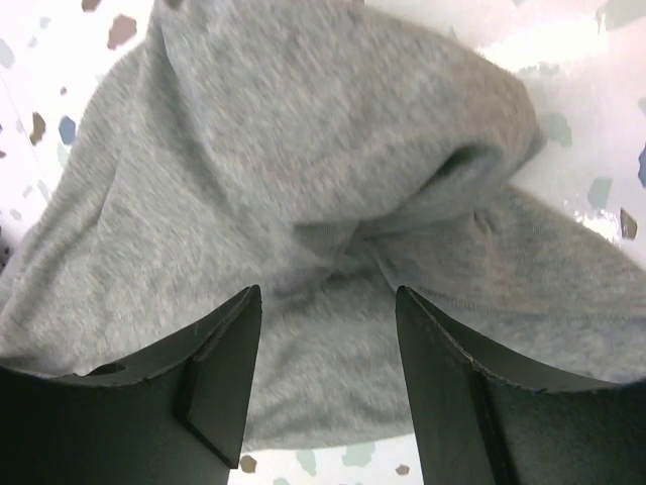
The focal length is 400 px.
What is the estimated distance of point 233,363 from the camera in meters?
0.107

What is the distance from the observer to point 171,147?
16.6 cm

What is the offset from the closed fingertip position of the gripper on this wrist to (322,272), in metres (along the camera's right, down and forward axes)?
(-0.002, -0.008, 0.025)

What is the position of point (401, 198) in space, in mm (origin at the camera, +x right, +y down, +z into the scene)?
(24, -17, 134)

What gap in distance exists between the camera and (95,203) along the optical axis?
202 millimetres

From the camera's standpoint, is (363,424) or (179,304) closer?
(179,304)

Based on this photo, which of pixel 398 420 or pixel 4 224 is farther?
pixel 4 224

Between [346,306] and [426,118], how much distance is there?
9.5cm

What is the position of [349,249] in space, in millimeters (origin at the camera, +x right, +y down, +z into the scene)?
(8, 0, 172)

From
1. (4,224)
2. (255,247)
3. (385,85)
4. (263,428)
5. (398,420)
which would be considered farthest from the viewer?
(4,224)

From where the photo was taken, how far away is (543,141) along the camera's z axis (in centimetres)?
14.7

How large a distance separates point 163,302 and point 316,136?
11.5 centimetres

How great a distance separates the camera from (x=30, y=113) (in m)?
0.220

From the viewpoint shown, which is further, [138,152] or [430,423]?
[138,152]

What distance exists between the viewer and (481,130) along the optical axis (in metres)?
0.122

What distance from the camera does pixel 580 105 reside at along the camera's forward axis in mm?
145

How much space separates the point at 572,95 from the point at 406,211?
0.075 meters

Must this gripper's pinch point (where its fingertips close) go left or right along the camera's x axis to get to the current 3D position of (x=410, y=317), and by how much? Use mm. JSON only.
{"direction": "right", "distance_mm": 27}

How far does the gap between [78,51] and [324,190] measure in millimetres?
164

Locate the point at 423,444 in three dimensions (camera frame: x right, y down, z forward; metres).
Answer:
(0.026, 0.054, 0.109)

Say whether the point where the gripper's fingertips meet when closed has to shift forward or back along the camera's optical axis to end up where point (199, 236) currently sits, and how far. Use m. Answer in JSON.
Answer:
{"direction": "forward", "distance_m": 0.029}

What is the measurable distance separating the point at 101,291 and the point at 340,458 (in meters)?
0.162

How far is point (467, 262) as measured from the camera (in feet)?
0.529

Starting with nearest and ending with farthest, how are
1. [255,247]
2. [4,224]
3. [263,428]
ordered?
[255,247] → [263,428] → [4,224]

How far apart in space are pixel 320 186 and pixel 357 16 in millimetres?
58

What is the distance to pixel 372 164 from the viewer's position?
12.9 cm

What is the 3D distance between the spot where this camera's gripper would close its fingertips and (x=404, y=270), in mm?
38
